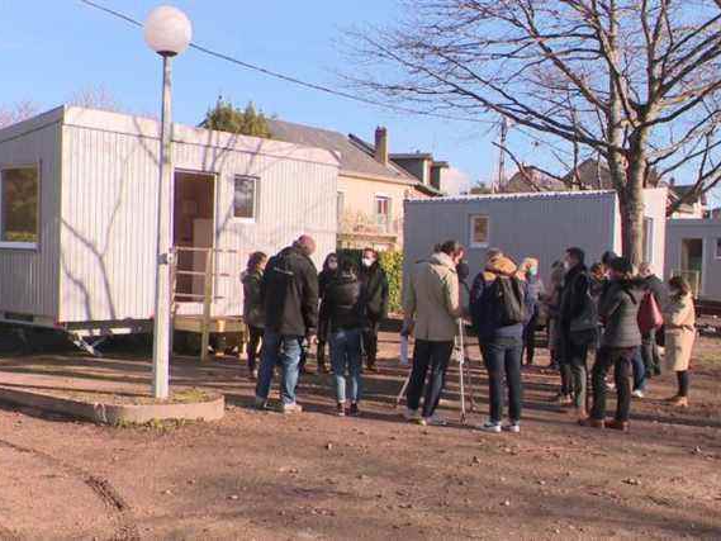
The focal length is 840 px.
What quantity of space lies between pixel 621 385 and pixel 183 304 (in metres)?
6.84

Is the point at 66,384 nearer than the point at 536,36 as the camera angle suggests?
Yes

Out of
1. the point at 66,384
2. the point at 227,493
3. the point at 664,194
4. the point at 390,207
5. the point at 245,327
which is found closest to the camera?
the point at 227,493

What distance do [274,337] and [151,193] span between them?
14.3 feet

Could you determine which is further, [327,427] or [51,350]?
[51,350]

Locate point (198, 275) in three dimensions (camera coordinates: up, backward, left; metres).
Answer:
(-0.08, -12.76, 2.44)

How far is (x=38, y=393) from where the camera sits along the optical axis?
8.37m

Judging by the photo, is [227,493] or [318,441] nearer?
[227,493]

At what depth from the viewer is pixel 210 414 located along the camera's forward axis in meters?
7.92

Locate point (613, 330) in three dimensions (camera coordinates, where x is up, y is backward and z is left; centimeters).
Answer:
(-56, -785, -237)

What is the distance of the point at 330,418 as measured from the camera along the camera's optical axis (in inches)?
323

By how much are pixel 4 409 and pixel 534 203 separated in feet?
38.0

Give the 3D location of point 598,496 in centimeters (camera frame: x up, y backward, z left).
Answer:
(-155, -579, -164)

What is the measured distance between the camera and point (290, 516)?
523cm

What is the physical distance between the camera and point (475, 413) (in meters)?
8.66

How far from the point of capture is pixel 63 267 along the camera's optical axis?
35.0 ft

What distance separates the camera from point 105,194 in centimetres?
1109

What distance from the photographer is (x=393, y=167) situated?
148ft

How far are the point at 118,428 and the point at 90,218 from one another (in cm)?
423

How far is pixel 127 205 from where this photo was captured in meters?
11.4

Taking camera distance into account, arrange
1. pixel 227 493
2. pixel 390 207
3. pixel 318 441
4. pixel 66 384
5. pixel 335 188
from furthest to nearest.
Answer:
1. pixel 390 207
2. pixel 335 188
3. pixel 66 384
4. pixel 318 441
5. pixel 227 493

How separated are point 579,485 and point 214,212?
7748mm

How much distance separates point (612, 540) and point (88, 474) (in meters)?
3.63
